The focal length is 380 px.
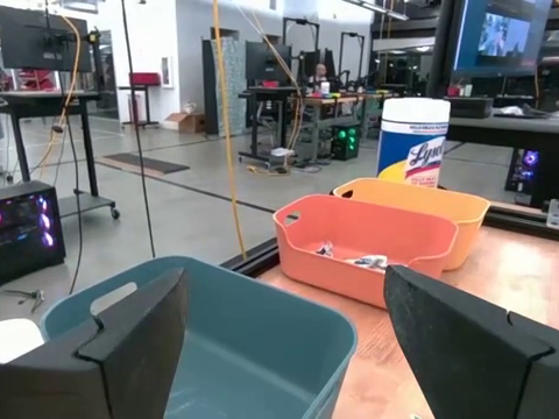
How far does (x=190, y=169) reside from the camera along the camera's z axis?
3577 millimetres

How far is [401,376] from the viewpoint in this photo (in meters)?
0.334

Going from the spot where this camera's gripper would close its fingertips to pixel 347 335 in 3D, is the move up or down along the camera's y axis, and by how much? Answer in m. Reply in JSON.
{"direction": "down", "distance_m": 0.067}

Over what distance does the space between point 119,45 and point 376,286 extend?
4.755 meters

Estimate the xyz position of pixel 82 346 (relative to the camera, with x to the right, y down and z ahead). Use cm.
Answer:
(-3.3, 2.3, 6.0)

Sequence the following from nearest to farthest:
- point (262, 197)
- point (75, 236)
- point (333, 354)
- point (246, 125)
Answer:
point (333, 354) < point (75, 236) < point (262, 197) < point (246, 125)

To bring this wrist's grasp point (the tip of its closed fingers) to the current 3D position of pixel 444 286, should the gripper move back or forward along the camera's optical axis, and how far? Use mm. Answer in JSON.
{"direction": "back", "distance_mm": 19}

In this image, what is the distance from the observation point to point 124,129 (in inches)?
192.13

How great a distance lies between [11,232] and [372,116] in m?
4.263

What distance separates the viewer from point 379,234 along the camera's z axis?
0.538 metres

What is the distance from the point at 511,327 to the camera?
7.0 cm

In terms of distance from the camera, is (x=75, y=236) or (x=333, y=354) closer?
(x=333, y=354)

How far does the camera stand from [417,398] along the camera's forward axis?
0.310 m

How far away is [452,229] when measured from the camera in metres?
0.472

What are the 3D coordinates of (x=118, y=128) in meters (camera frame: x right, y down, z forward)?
(-2.153, -1.081, 4.873)

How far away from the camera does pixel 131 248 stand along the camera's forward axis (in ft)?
6.916

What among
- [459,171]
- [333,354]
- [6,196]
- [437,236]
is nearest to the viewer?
[333,354]

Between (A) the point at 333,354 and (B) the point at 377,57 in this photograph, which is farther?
(B) the point at 377,57

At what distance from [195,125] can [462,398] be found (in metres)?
5.116

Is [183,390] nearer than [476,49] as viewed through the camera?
Yes

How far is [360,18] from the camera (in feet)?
15.690

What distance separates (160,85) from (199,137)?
865 millimetres

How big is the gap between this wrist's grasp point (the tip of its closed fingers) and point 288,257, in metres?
0.355

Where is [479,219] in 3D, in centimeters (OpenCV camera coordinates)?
(25.0, 1.3, 49.3)

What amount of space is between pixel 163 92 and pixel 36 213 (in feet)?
11.138

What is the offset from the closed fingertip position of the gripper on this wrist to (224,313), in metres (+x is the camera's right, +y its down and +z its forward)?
(-0.051, 0.073, 0.225)

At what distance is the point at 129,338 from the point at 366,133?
5.074 meters
